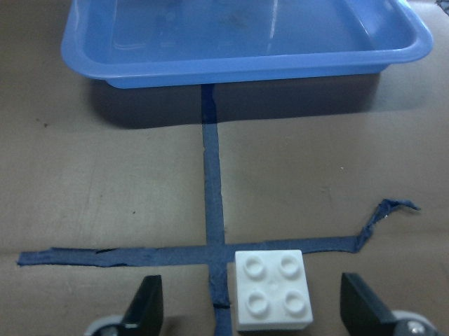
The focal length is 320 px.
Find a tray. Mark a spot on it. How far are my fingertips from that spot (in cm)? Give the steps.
Where the fingertips would meet: pixel (250, 287), depth ≈ 16.0 cm
Tray: pixel (130, 43), depth ≈ 27.1 cm
Forward = object depth − fingertip depth = 27.1 − 16.0 = 11.1 cm
Right of the fingertips ≈ -9.3 cm
Down from the fingertips ≈ -16.2 cm
Straight-line distance = √(forward² + right² + down²) = √(11.1² + (-9.3)² + (-16.2)²) = 21.7 cm
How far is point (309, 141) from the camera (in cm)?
21.9
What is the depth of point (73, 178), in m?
0.198
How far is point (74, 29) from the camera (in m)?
0.226
